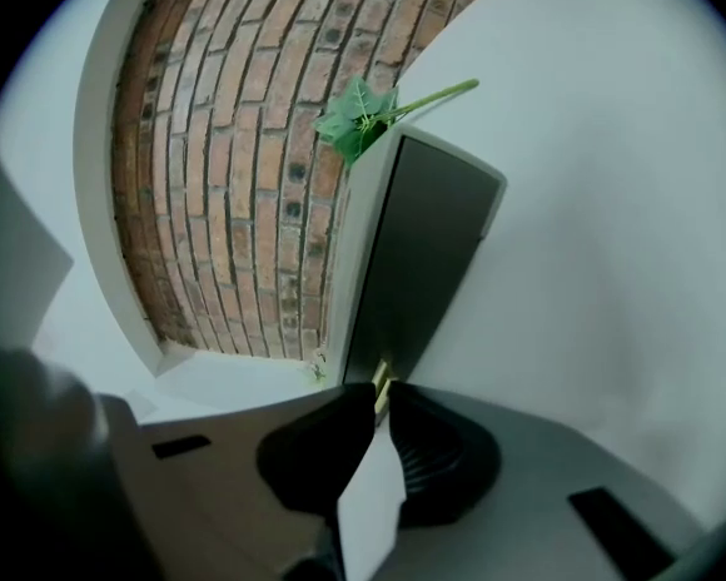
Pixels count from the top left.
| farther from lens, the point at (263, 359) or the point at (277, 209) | the point at (263, 359) |
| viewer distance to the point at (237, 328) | 54 cm |
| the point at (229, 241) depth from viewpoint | 39 cm |
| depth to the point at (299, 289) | 48 cm |
